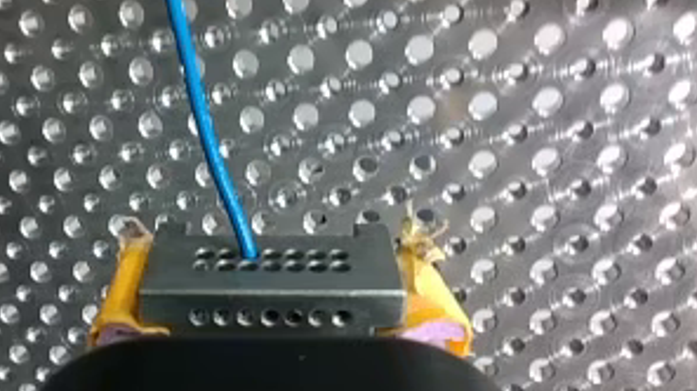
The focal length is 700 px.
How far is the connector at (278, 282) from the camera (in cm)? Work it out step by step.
True size ≈ 4.6 cm
Edges: (139, 287), (398, 279)
Size in pixels = √((398 - 139)² + (287 - 279)²) = 259 px
Distance from the camera = focal length × true size / size in pixels = 700 × 4.6 / 259 = 12.4 cm
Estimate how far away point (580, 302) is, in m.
0.251
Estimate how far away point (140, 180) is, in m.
0.274
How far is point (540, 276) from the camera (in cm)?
25.1
